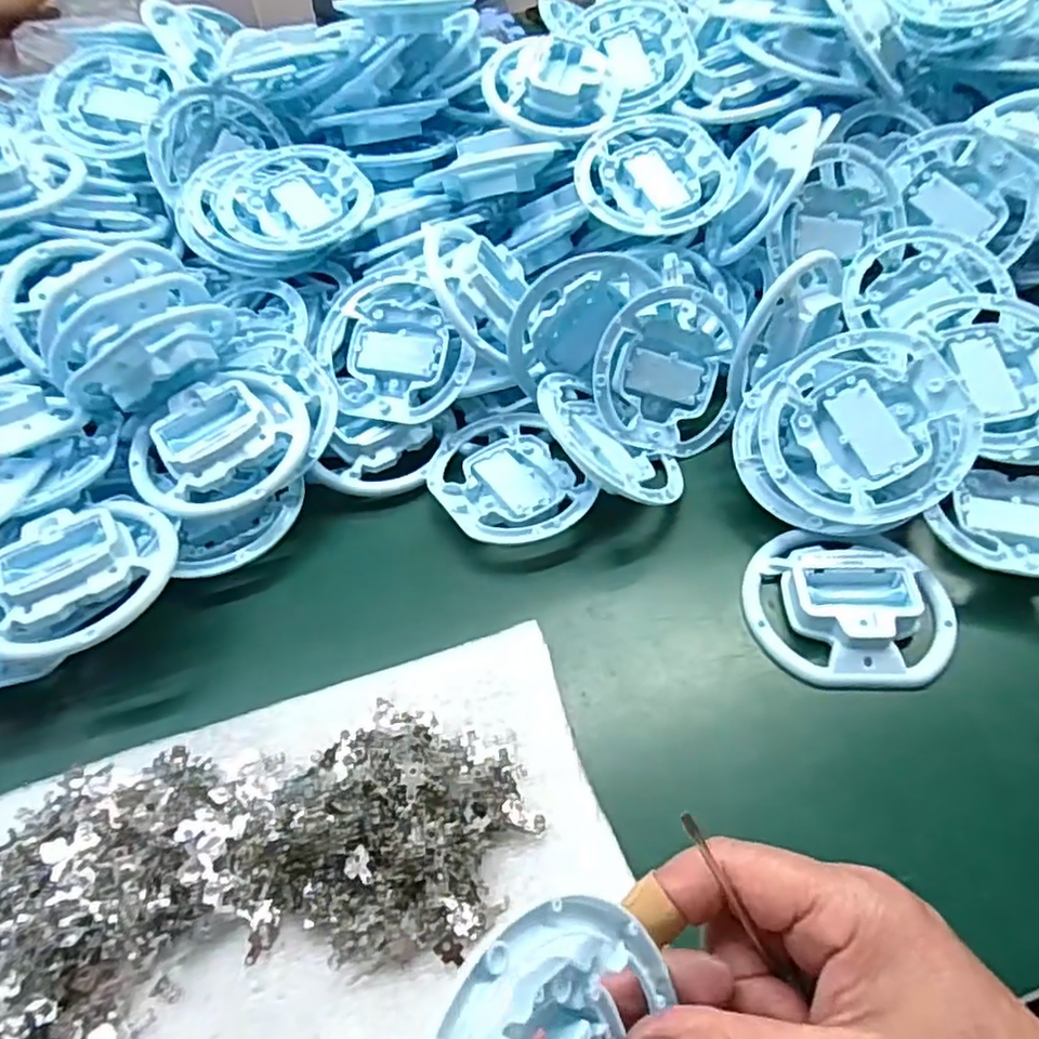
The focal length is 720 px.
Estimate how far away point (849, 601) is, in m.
0.362
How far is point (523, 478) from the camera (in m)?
0.431
